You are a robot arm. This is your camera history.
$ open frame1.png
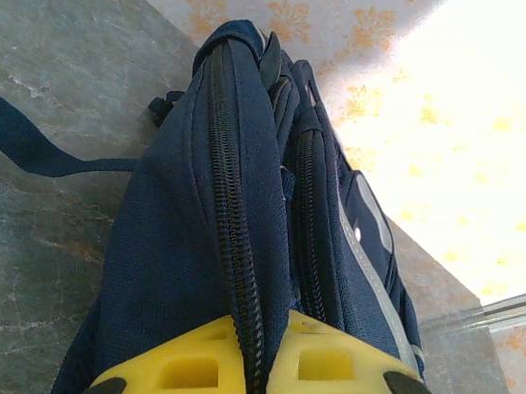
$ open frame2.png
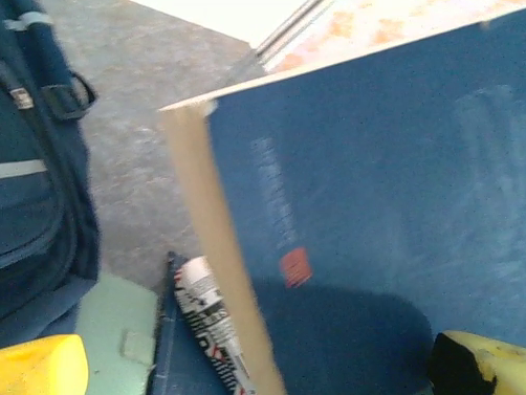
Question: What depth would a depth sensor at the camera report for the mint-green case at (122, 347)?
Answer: Its depth is about 31.0 cm.

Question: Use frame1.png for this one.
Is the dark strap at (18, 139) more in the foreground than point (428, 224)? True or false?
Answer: true

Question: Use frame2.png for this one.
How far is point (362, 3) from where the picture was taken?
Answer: About 75.3 cm.

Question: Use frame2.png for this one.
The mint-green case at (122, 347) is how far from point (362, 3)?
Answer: Straight line: 70.5 cm.

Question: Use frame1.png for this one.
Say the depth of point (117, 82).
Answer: The depth is 32.9 cm.

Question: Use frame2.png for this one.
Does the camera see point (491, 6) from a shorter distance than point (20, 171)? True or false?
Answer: false

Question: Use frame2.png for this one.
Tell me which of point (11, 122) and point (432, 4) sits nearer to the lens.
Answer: Point (11, 122) is nearer the lens.

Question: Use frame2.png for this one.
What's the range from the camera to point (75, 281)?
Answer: 27.8 cm, roughly.

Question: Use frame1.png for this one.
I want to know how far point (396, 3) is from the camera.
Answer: Roughly 40.1 cm from the viewpoint.

